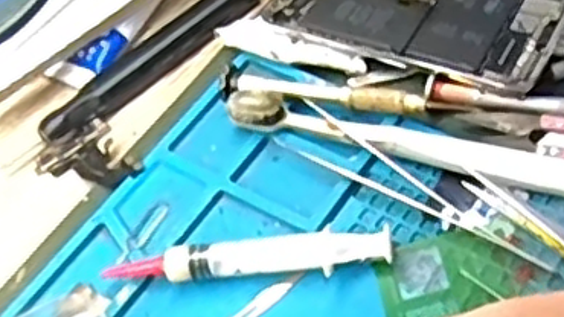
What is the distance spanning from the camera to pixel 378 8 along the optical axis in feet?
1.383

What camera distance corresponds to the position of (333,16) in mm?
428

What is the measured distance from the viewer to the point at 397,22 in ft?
1.354

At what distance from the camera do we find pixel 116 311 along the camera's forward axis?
1.181 ft

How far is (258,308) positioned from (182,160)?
0.269 ft

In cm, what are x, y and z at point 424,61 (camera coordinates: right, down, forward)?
(6.4, -4.3, 39.4)

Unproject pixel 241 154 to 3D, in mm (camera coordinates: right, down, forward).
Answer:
(-17, -2, 393)

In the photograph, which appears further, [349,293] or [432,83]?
[432,83]

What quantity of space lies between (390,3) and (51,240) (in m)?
0.184

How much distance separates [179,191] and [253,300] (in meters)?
0.065

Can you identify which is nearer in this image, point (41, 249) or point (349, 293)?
point (349, 293)

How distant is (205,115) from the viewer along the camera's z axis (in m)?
0.411

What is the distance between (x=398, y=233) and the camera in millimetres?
358

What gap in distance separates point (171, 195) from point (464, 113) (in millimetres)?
129

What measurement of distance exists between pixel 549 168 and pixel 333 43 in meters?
0.122

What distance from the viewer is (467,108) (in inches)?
14.86

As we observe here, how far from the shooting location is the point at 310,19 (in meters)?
0.432

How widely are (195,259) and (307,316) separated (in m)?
0.048

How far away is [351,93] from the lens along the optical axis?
38.7cm

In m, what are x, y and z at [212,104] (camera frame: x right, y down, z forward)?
(-0.031, -0.025, 0.413)
